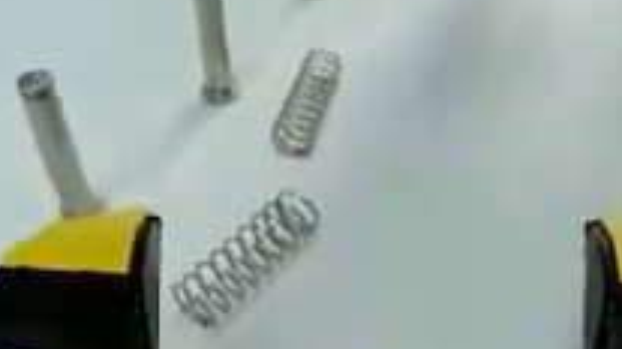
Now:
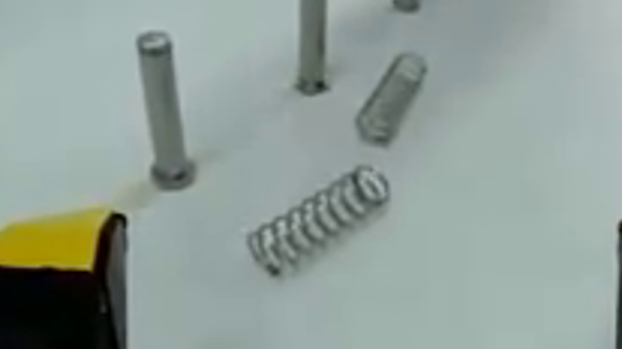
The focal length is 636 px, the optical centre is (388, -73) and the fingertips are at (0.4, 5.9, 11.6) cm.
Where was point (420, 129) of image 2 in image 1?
[342, 135]
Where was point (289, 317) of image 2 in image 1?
out of view
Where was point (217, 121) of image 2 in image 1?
[124, 148]
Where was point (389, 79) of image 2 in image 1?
[302, 80]
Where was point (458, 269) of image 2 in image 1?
[404, 295]
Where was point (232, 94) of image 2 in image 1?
[137, 114]
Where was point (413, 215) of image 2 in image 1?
[345, 237]
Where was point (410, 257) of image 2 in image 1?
[348, 285]
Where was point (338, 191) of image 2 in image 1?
[262, 222]
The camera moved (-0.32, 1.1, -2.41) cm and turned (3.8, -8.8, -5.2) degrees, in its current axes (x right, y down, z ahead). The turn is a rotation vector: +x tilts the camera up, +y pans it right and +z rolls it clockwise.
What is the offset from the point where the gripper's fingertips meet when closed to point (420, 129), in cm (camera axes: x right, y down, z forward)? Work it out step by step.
Match in image 1: (342, 135)
Lens distortion: small
Corrected for the turn = (342, 135) rotated by (-3.8, 8.8, 5.2) degrees = (419, 182)
Shift in y = 182 − 129 = 53 px
Pixels from centre = 182 − (-73) = 255 px
Depth = (focal length × move down − pixels from centre × move ahead) / shift = (636 × 1.1 − 255 × (-2.41)) / 53 = (699.6 − (-614.55)) / 53 = 1314.15 / 53 = 24.8 cm
Right of the camera ≈ 1.3 cm
Down from the camera ≈ 8.2 cm
From the fingertips = (right, down, depth) − fingertips = (1.3, 8.2, 24.8) − (0.4, 5.9, 11.6) = (0.9, 2.3, 13.2) cm
Between the fingers? no
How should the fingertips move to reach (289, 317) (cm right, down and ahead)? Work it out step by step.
Match in image 1: out of view, so can't triangulate
Depth by eye ≈ 15.6 cm
Right of the camera ≈ -2.8 cm
Down from the camera ≈ 11.1 cm
From the fingertips = (right, down, depth) − fingertips = (-2.8, 11.1, 15.6) − (0.4, 5.9, 11.6) = (-3.2, 5.2, 4.0) cm
Between the fingers? no
